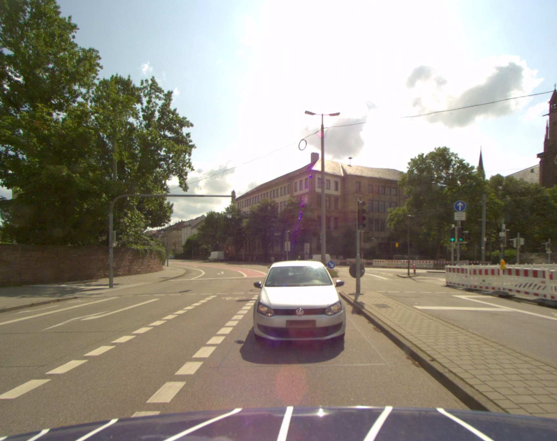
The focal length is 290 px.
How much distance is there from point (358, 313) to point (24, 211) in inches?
753

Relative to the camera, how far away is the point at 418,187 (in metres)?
49.9

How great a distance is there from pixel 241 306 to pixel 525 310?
9.00 metres

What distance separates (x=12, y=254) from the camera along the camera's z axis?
53.8ft

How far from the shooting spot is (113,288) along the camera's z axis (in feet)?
54.8

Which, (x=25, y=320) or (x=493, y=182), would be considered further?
(x=493, y=182)

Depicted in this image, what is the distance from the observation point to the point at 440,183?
51843 millimetres

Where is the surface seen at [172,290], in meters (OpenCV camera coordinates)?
(-5.57, 3.74, 15.38)

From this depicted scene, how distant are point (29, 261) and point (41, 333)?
13327 millimetres

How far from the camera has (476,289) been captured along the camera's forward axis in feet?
40.0

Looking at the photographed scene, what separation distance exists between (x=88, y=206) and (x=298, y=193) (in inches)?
1960

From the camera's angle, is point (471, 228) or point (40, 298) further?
point (471, 228)

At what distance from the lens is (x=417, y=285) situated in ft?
53.7

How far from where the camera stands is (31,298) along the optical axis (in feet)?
42.0

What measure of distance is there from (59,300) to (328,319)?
1240cm

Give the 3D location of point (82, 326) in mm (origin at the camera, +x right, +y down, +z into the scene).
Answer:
(-5121, 2779, 7576)

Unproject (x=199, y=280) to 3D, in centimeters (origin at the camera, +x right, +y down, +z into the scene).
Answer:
(-585, 454, 2176)

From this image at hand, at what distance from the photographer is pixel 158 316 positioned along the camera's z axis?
8.52m

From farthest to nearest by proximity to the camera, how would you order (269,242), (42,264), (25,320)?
(269,242), (42,264), (25,320)

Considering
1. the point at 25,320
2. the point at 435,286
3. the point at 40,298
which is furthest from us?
the point at 435,286

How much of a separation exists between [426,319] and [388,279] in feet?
46.5

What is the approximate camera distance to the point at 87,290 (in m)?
15.8

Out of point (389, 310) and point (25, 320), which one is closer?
point (389, 310)
